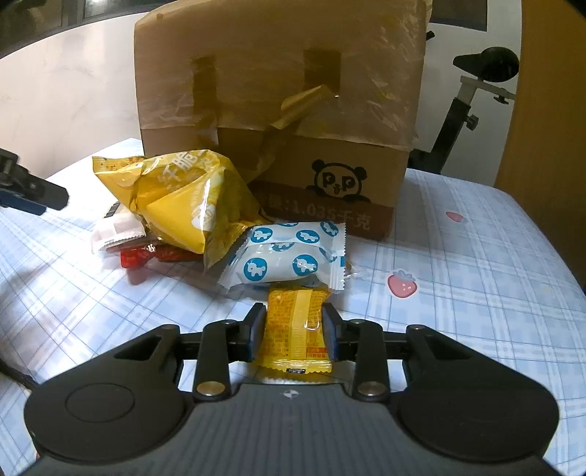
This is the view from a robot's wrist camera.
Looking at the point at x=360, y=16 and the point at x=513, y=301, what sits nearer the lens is the point at x=360, y=16.
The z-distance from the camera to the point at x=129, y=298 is 17.9 centimetres.
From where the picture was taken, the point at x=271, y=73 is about 19.2 centimetres away.
